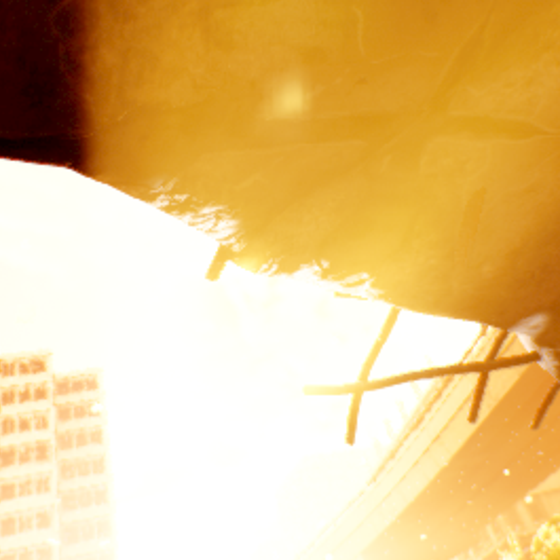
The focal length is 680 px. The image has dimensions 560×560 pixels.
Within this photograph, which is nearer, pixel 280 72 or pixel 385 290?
pixel 280 72

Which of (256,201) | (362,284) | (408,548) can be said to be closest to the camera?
(256,201)

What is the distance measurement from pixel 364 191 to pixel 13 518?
68.9 meters

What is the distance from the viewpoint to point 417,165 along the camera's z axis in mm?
1514

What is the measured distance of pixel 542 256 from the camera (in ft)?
6.33

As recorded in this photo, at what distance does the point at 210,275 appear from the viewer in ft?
6.03

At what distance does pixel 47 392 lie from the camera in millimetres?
67583

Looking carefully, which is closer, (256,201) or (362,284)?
(256,201)

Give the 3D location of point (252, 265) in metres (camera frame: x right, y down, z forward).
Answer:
(-0.07, -0.05, 1.62)

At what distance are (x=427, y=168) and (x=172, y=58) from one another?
2.18 feet

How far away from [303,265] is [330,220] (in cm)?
15

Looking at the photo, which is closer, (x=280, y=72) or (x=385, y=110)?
(x=280, y=72)

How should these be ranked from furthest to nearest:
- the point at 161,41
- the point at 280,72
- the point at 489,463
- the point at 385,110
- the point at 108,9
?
the point at 489,463 > the point at 385,110 > the point at 280,72 > the point at 161,41 > the point at 108,9

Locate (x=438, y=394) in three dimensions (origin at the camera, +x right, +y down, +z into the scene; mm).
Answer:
(9840, 6726, 43713)

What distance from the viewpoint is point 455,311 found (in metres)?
2.06

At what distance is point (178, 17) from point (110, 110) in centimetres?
20

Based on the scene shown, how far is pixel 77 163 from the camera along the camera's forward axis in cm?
123

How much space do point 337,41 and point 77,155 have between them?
0.52m

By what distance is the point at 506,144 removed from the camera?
4.90 feet

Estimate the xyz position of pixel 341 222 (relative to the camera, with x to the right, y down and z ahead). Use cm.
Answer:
(15, -15, 164)

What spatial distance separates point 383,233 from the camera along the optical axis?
1679mm

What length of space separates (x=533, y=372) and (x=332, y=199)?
1463 inches

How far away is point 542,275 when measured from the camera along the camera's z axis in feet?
6.62
